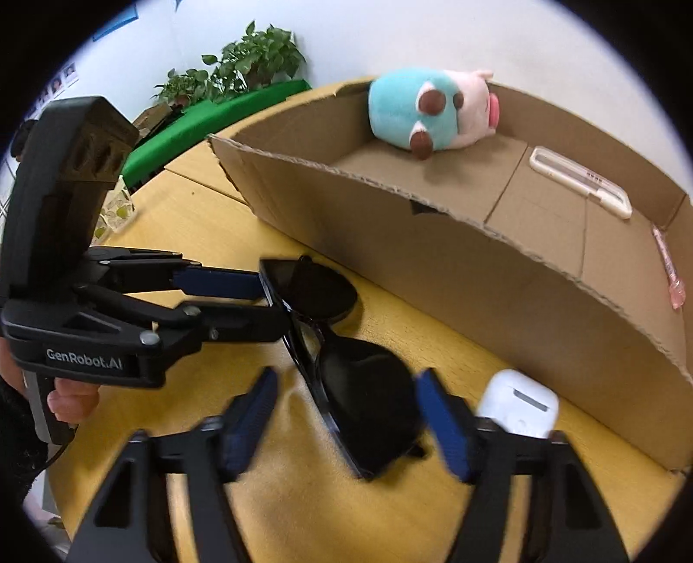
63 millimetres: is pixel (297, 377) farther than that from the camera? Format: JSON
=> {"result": true}
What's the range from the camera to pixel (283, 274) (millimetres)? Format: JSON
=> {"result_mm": 140}
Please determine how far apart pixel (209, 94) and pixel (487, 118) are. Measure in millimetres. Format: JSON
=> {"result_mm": 1167}
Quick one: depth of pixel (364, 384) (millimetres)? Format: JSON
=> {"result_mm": 113}
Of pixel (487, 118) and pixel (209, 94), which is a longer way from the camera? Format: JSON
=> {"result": "pixel (209, 94)"}
